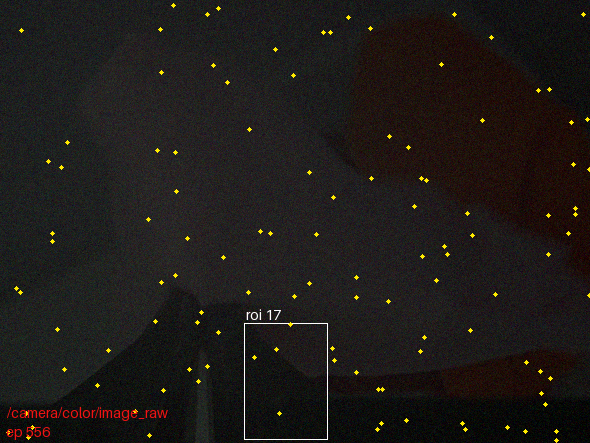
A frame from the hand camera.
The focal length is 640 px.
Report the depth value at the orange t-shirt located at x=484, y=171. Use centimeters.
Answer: Estimated at 43.4 centimetres.
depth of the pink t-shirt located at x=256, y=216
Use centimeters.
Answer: Roughly 15.3 centimetres.
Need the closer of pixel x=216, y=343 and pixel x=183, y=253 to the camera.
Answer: It's pixel x=216, y=343.
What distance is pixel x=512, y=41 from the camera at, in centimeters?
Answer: About 58.0 centimetres from the camera.
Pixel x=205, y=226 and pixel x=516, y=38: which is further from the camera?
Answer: Probably pixel x=516, y=38.
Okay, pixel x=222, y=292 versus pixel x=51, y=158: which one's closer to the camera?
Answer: Pretty sure it's pixel x=222, y=292.
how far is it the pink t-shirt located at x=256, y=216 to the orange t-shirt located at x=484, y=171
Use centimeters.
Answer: roughly 31.1 centimetres
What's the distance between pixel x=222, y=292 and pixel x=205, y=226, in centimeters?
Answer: I get 1.8 centimetres.
